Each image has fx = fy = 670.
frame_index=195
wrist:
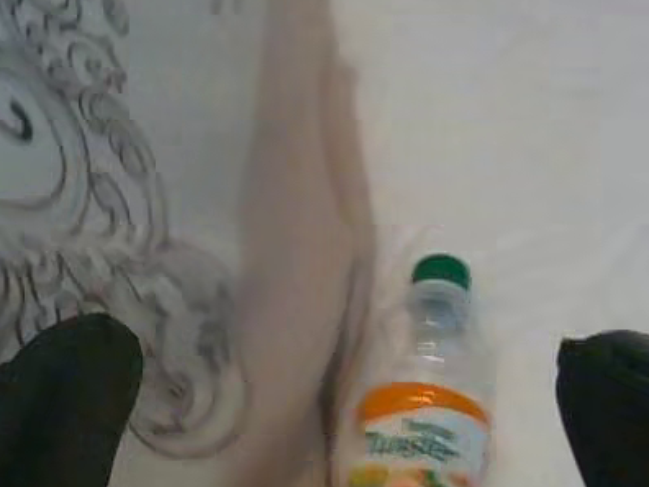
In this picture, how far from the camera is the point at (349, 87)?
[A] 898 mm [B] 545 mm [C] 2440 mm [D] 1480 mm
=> B
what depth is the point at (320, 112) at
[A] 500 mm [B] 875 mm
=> A
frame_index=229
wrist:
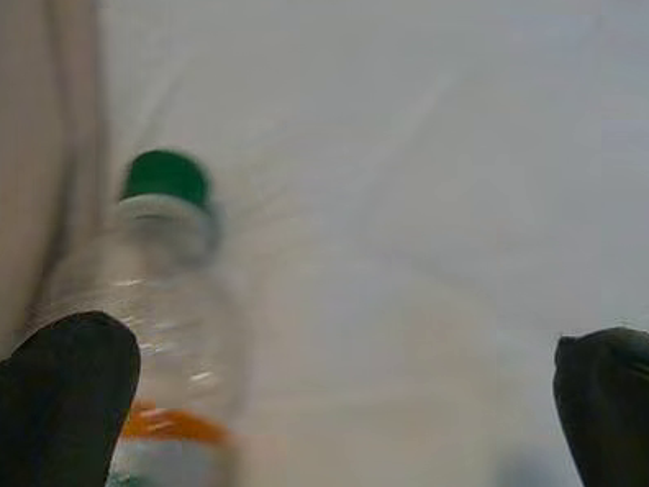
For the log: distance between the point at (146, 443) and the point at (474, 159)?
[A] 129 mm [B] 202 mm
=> A
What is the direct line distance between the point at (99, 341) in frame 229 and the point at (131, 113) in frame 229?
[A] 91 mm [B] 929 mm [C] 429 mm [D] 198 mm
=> D
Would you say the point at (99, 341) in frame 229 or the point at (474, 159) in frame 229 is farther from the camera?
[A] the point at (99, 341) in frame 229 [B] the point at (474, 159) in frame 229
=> B
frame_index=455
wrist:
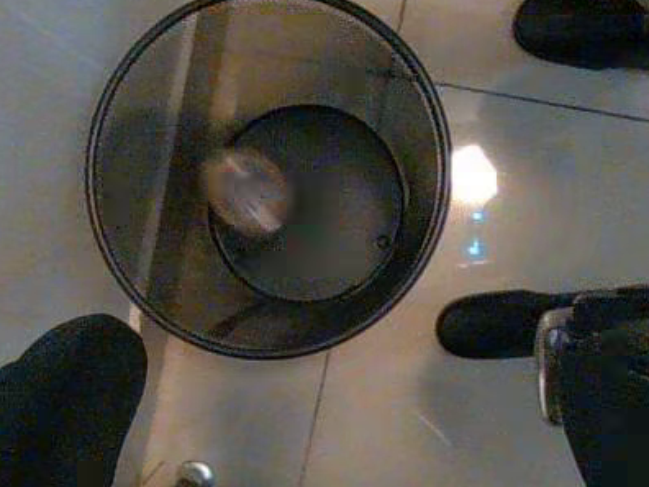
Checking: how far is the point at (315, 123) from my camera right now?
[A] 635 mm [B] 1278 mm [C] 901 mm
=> A
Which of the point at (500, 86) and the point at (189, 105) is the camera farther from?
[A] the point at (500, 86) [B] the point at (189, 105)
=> A
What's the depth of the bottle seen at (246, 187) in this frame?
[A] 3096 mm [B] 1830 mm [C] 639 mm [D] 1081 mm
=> C
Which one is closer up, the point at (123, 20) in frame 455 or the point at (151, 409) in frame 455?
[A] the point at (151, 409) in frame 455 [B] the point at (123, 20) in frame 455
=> B
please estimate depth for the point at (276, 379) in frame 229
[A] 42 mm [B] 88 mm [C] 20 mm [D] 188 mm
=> D
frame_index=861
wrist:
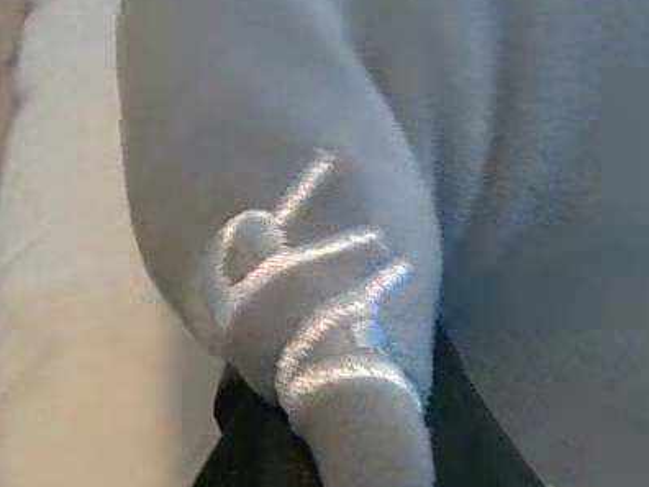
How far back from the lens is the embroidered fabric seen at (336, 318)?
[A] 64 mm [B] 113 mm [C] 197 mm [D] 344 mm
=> A
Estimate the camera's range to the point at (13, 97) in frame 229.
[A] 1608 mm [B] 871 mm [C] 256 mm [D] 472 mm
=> C
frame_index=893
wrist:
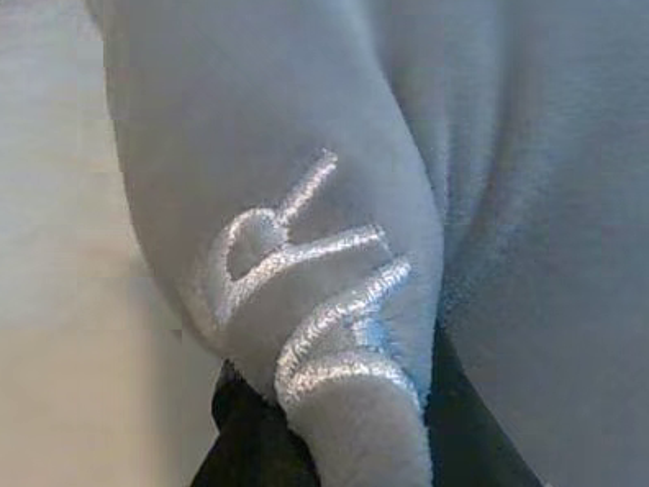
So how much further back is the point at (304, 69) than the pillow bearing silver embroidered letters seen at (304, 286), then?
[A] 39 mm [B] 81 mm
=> A
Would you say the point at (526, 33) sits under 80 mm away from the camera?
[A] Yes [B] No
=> B
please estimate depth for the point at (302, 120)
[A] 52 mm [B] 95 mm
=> B
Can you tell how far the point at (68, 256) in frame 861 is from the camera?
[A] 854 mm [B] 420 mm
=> B
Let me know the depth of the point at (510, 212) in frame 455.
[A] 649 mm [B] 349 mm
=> A
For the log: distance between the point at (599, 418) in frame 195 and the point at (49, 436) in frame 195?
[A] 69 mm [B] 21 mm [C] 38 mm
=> A
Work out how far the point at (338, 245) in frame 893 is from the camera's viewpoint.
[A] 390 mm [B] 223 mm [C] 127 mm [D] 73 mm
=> D
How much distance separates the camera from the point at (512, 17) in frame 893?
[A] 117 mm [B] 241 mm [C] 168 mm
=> A
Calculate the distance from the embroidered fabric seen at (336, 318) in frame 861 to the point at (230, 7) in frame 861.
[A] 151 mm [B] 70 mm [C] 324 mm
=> B
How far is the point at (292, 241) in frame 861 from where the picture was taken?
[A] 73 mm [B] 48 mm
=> A
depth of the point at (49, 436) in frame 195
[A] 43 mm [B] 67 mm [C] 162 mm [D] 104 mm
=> B
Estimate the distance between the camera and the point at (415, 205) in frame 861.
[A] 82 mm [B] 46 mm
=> A
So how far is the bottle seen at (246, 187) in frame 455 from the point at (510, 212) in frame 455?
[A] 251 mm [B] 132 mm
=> A
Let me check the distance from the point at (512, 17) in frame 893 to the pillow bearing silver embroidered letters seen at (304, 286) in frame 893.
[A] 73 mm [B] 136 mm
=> A
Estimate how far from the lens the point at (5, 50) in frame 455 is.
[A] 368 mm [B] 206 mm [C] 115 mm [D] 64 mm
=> A
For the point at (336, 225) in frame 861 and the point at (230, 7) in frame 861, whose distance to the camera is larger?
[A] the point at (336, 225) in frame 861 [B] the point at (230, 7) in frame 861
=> B
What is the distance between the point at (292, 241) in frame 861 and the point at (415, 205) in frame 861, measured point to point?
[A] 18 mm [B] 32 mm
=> A
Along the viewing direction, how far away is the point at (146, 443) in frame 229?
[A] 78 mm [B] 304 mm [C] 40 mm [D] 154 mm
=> D
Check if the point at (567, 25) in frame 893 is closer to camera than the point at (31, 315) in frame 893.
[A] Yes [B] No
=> A
